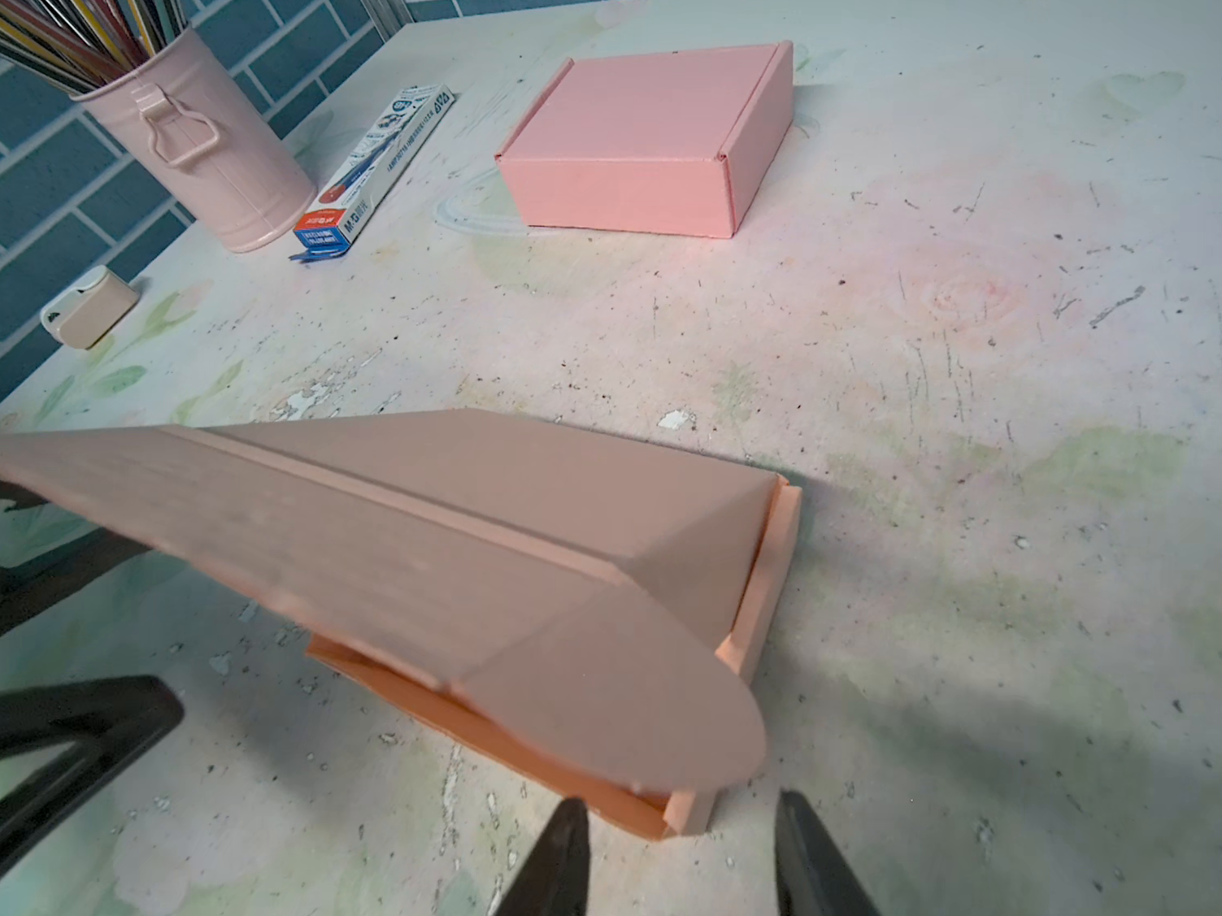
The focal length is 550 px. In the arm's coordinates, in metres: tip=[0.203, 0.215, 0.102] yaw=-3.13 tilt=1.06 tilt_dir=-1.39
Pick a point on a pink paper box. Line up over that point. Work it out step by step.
Pink paper box: at (645, 141)
Going straight down, the gripper lands at: (752, 848)
Gap right in the picture: about -0.023 m
Gap up in the picture: about 0.310 m
Picture right, in the arm's axes = (cos(yaw), sin(yaw)) = (cos(-3.13), sin(-3.13)) = (-1.000, -0.012)
Picture up, in the arm's axes = (-sin(yaw), cos(yaw)) = (0.012, -1.000)
Move = gap right * picture right + gap up * picture up = -0.023 * (-1.000, -0.012) + 0.310 * (0.012, -1.000) = (0.027, -0.310) m
Target = tip + move = (0.203, 0.215) + (0.027, -0.310) = (0.230, -0.095) m
Distance to move = sqrt(0.027^2 + (-0.310)^2) = 0.311 m
Lined up before the move (within 0.02 m)? 0.311 >= 0.02, so no
